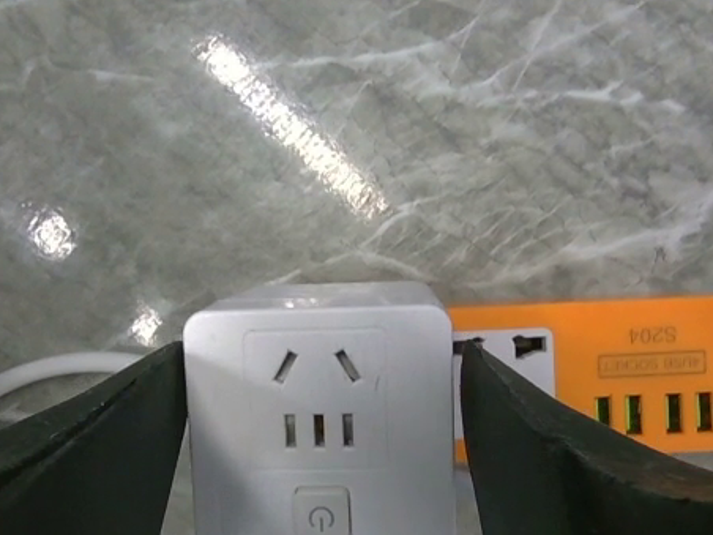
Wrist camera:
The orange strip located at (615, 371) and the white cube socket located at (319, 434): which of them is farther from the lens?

the orange strip

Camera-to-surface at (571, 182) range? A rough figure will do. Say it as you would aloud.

twenty-two centimetres

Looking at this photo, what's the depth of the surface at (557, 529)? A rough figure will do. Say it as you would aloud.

eight centimetres

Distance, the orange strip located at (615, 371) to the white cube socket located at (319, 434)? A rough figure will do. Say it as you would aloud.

eleven centimetres

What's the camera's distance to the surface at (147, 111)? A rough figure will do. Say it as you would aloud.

twenty-three centimetres

